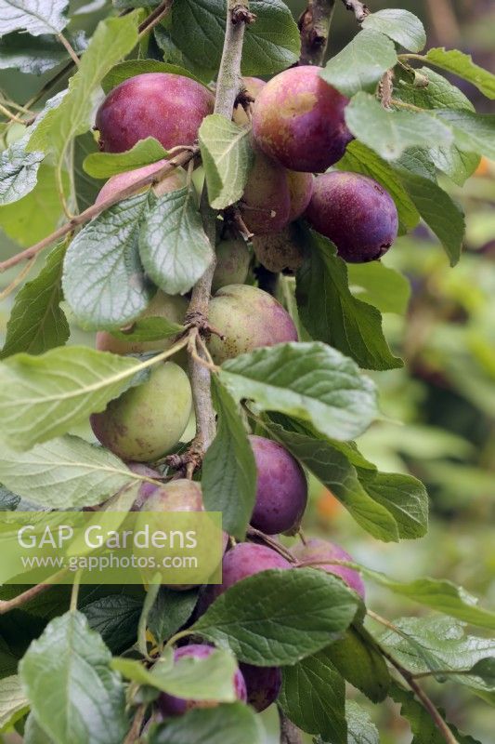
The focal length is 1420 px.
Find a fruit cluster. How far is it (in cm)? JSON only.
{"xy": [240, 303], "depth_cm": 58.1}
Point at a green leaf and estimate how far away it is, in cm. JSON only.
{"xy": [279, 615], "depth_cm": 52.0}
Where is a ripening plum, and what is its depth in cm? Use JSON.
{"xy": [153, 112], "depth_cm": 58.7}
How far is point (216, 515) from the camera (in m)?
0.529
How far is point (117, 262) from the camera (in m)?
0.559
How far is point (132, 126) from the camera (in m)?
0.593
